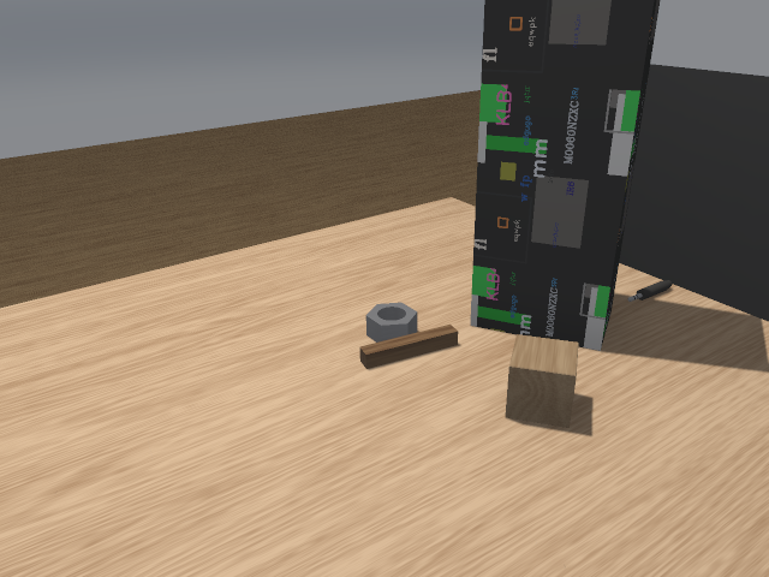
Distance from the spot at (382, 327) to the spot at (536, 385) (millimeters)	123
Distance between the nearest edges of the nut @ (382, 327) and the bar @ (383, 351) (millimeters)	5
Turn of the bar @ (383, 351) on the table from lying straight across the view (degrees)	24
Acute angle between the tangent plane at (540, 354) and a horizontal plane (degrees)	0
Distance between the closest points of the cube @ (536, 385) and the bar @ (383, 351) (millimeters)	56
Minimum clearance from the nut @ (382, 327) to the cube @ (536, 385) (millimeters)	81
